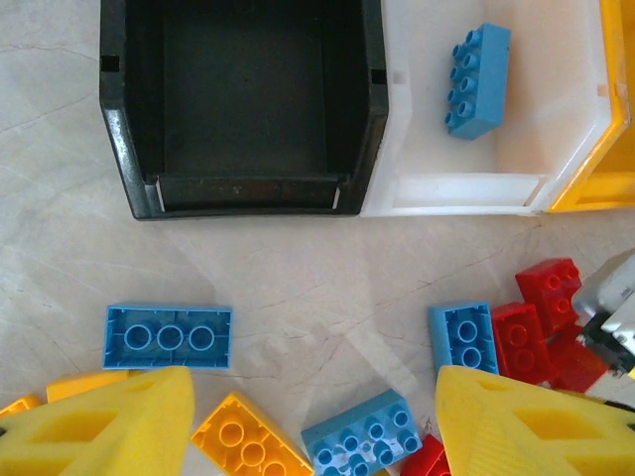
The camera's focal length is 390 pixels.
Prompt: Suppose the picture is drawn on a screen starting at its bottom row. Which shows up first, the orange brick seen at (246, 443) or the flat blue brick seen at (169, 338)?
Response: the orange brick

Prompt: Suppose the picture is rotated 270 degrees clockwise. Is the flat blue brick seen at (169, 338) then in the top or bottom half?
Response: bottom

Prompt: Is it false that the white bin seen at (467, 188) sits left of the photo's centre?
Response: yes

